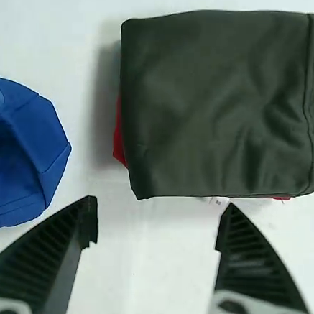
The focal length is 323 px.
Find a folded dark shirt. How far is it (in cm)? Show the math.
Position in the image: (223, 104)
Endpoints: (225, 11), (225, 196)
Apparent size = 196 − 11 = 185 px
Actual size ≈ 15.1 cm
Depth = focal length × actual size / apparent size = 323 × 15.1 / 185 = 26.4 cm
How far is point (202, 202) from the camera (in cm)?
30.3
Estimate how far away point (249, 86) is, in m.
0.266
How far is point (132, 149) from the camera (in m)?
0.243
